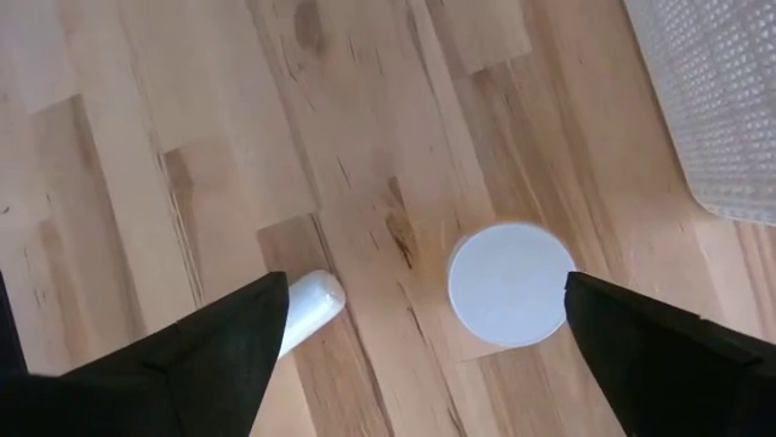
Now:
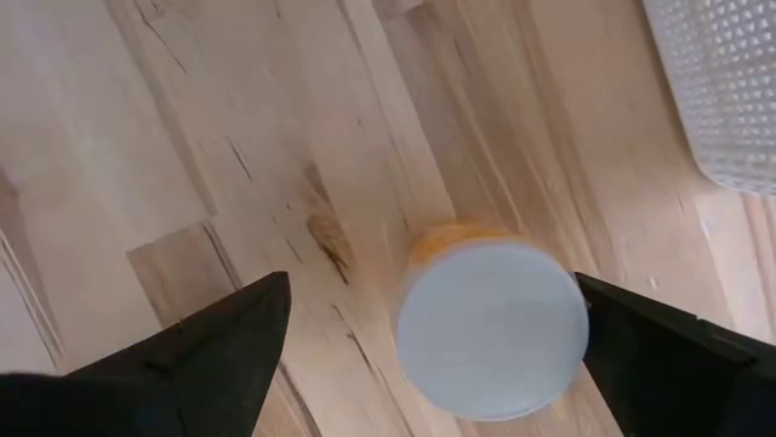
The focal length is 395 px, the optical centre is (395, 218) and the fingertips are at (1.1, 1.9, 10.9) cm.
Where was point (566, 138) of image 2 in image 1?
[588, 171]
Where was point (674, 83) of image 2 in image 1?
[672, 132]
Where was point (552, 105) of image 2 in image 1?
[577, 146]
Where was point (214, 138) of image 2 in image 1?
[326, 156]
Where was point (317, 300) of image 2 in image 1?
[385, 278]
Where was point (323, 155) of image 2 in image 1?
[402, 171]
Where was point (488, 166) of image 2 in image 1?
[524, 188]
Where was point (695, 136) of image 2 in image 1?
[690, 172]
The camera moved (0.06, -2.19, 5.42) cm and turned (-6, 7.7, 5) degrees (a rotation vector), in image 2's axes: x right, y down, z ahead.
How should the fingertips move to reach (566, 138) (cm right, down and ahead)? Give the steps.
In image 1: (588, 171)
Lens distortion: small
With the camera's turn undone = (588, 171) rotated by (6, -7.7, -5) degrees = (523, 118)
Parallax in x = 523 - 566 = -43 px
Pixels from centre = 523 - 395 = 128 px
Depth = (focal length * move right - pixels from centre * move ahead) / parallax = (395 * 0.06 - 128 * 5.42) / (-43) = (23.7 - 693.76) / (-43) = -670.06 / (-43) = 15.6 cm
Right of the camera = (x - centre x) * depth / focal length = (566 - 395) * 15.6 / 395 = 6.8 cm
Down from the camera = (y - centre y) * depth / focal length = (138 - 218) * 15.6 / 395 = -3.2 cm
Offset = (right, down, depth) - fingertips = (6.8, -3.2, 15.6) - (1.1, 1.9, 10.9) = (5.7, -5.1, 4.7) cm
Between the fingers? no
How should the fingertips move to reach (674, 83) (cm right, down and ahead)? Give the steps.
In image 1: (672, 132)
Lens distortion: small
With the camera's turn undone = (672, 132) rotated by (6, -7.7, -5) degrees = (597, 75)
Parallax in x = 597 - 674 = -77 px
Pixels from centre = 597 - 395 = 202 px
Depth = (focal length * move right - pixels from centre * move ahead) / parallax = (395 * 0.06 - 202 * 5.42) / (-77) = (23.7 - 1094.84) / (-77) = -1071.14 / (-77) = 13.9 cm
Right of the camera: about 10.0 cm
Down from the camera: about -4.8 cm
Offset = (right, down, depth) - fingertips = (10.0, -4.8, 13.9) - (1.1, 1.9, 10.9) = (8.9, -6.7, 3.0) cm
Between the fingers? no
